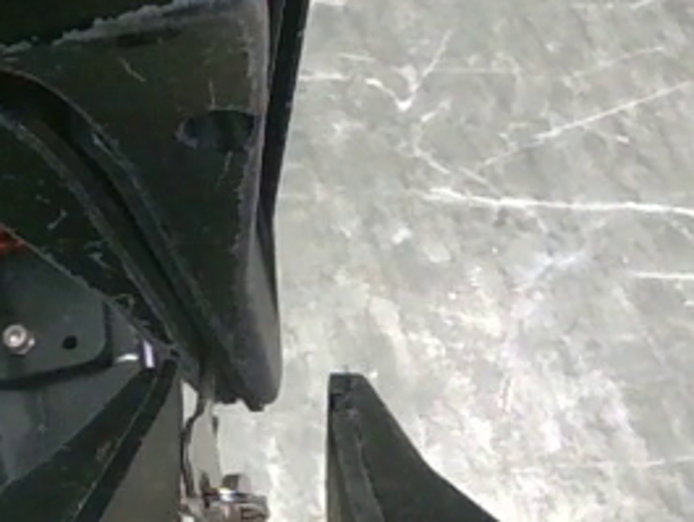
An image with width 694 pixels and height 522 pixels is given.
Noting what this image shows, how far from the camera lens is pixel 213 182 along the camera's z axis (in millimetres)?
127

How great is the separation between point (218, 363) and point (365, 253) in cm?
29.8

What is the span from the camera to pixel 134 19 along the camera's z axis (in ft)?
0.271

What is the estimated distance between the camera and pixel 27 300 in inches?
18.17

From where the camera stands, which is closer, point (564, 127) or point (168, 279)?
point (168, 279)

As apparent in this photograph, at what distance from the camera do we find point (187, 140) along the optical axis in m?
0.118

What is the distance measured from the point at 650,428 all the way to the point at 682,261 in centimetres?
7.0

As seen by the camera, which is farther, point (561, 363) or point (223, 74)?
point (561, 363)

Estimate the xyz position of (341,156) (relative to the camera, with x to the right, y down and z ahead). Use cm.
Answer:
(-0.3, -4.5, 48.9)

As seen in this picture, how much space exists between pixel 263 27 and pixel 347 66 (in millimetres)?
416

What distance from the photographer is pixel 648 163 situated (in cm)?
46.9

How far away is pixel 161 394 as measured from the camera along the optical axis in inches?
5.12

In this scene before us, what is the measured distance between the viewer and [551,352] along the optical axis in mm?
436

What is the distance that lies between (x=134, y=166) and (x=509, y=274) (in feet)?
1.126

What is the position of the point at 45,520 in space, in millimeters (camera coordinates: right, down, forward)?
(-25, 21, 91)

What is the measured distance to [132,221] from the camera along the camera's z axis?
135 mm

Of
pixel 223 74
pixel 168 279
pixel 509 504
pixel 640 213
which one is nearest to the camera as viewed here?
pixel 223 74

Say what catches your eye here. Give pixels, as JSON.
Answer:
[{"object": "small key", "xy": [223, 491]}]
